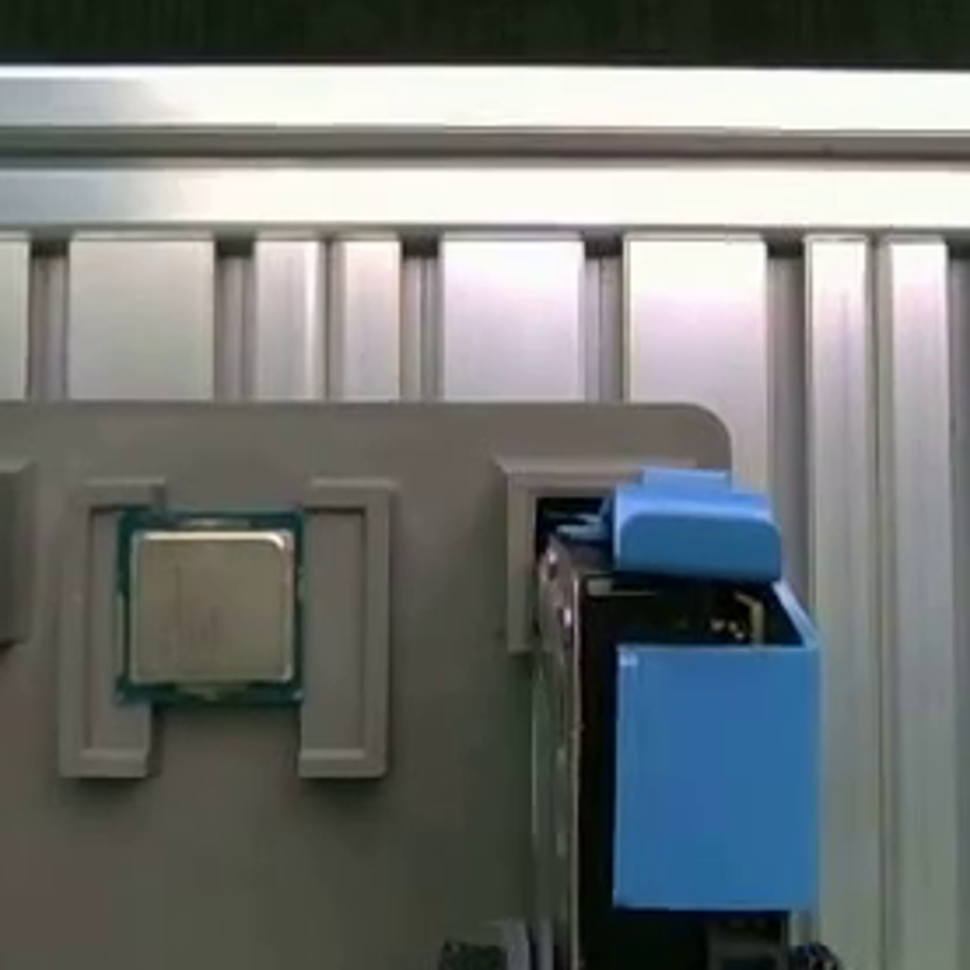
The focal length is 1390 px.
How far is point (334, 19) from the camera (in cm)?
113.8
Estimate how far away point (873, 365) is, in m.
0.304
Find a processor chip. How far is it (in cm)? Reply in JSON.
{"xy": [211, 586], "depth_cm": 27.2}
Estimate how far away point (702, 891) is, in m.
0.135
